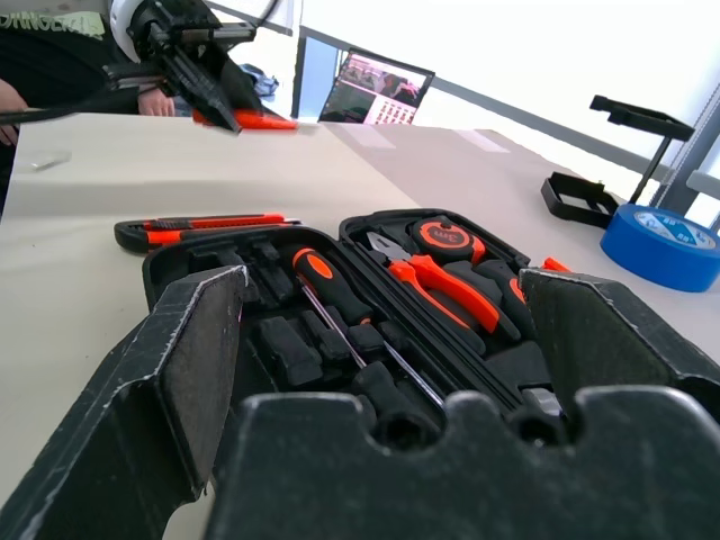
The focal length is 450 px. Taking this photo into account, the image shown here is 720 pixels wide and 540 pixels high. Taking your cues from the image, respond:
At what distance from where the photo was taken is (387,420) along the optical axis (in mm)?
50

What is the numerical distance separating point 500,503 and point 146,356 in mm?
47

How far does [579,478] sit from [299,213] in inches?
16.17

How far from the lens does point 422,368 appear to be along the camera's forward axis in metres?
0.262

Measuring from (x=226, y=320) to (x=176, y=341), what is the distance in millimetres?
24

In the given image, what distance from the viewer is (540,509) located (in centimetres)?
4.0

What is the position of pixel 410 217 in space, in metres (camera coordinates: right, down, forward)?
(0.050, -0.045, 0.420)

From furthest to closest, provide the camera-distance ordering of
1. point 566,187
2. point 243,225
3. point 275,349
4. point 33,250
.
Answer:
point 566,187 → point 243,225 → point 33,250 → point 275,349

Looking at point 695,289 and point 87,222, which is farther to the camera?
point 695,289

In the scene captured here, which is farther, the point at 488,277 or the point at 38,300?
the point at 488,277

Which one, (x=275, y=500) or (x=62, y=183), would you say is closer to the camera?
(x=275, y=500)

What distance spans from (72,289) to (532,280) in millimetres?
296

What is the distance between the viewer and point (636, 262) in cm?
46.4

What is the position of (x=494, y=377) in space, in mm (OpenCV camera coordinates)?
(78, 64, 252)

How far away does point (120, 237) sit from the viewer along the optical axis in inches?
13.07

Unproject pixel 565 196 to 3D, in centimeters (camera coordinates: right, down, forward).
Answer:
(29.7, -9.9, 63.3)

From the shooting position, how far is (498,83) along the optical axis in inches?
39.64

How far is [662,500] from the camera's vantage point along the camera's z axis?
0.132ft

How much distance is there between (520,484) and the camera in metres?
0.042

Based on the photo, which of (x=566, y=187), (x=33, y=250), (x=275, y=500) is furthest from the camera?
(x=566, y=187)

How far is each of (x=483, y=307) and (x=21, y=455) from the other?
26.8cm

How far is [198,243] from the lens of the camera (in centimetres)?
31.3

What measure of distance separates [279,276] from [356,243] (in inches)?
2.65
